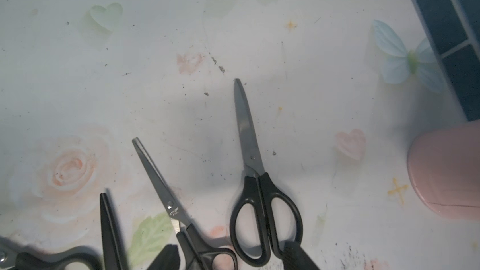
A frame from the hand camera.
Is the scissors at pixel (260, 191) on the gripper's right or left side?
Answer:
right
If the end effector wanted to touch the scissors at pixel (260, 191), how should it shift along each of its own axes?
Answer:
3.4 cm to the right / 3.8 cm down / 8.4 cm forward
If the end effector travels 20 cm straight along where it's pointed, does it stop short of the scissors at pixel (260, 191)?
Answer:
nope
